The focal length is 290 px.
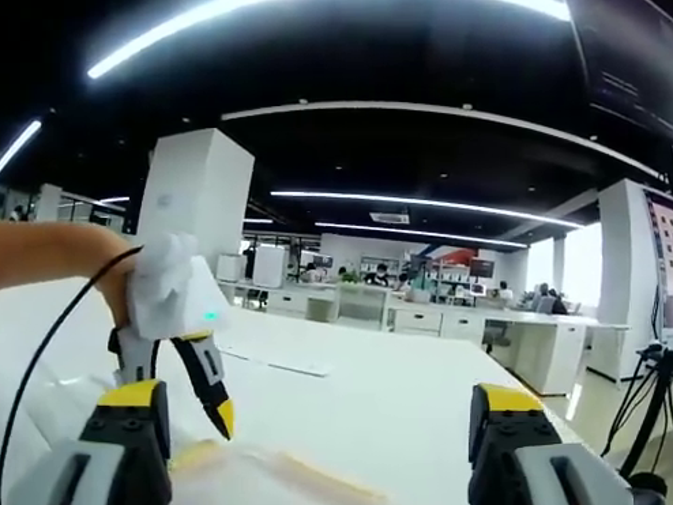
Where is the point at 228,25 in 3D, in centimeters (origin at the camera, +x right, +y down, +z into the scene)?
(-80.8, -180.6, 161.1)

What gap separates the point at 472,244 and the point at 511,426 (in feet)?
19.098

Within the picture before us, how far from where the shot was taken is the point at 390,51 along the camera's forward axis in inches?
73.64

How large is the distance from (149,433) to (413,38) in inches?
96.09

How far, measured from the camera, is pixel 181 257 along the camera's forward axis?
195 millimetres

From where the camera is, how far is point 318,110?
9.202 feet

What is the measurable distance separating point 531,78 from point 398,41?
1.202 metres

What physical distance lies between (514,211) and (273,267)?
431.6cm

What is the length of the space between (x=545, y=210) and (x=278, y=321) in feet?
17.556

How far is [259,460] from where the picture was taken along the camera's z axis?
22.6 centimetres

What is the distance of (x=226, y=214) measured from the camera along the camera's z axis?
341.5 centimetres

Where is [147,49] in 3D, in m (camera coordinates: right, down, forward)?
(-1.657, -1.880, 1.686)

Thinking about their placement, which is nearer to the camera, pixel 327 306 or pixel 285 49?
pixel 285 49

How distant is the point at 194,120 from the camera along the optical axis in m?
2.959

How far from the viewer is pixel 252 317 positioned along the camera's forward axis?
3.482 feet

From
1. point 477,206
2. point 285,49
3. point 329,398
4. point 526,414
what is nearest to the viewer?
point 526,414

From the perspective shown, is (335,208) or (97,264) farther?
(335,208)

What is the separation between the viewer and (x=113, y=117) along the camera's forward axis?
2.617 m

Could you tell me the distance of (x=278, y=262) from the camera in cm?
271.4

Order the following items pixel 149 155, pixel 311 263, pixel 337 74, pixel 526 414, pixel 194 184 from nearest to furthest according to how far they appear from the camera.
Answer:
pixel 526 414
pixel 337 74
pixel 194 184
pixel 149 155
pixel 311 263

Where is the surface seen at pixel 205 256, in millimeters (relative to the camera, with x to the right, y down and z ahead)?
(-1501, 38, 3060)

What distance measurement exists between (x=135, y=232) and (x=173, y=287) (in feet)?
12.896
